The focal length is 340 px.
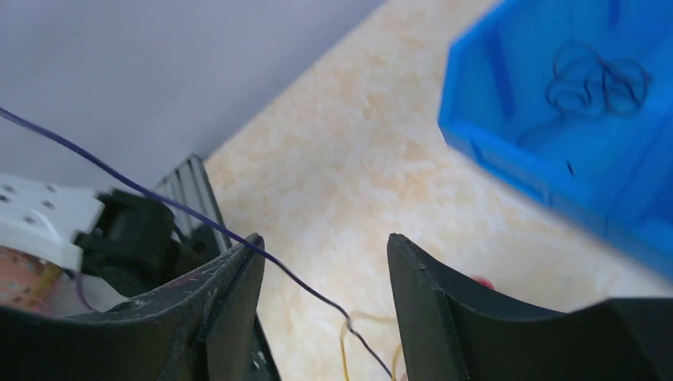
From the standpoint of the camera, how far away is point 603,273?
230mm

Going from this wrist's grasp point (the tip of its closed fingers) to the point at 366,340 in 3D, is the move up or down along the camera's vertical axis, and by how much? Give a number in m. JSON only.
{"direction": "down", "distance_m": 0.104}

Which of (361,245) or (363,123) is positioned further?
(363,123)

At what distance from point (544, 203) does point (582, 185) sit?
0.115 ft

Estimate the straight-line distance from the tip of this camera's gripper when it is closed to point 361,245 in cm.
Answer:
20.0

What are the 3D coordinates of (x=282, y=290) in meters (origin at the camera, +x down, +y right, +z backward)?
(0.103, -0.058, -0.364)

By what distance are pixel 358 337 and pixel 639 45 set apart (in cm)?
36.5

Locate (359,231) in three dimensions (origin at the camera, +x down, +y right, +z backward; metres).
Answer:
(0.040, 0.023, -0.356)

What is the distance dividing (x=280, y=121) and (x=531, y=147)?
1.239 ft

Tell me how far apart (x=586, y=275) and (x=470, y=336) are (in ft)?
0.754

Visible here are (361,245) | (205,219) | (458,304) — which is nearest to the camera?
(458,304)

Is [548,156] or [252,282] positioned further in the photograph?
[548,156]

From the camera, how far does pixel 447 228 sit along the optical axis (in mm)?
308

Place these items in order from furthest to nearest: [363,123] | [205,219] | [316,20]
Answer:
1. [316,20]
2. [205,219]
3. [363,123]

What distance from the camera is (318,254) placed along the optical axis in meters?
0.366

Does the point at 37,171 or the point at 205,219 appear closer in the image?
the point at 205,219

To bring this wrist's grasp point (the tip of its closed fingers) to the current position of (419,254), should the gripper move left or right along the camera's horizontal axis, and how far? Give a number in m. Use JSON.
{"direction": "right", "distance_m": 0.031}

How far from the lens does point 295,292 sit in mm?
353

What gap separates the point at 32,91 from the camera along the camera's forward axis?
49.7cm

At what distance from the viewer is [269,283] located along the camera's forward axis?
0.378 meters

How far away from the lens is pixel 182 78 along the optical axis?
57.8cm

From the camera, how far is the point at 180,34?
0.544m

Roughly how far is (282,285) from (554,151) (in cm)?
29.0

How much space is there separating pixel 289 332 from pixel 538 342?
12.36 inches

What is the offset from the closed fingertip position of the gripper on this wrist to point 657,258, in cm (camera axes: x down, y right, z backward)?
(1.6, 18.2, -4.0)

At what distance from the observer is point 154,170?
63.8 cm

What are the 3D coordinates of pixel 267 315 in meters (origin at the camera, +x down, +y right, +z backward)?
(0.127, -0.072, -0.354)
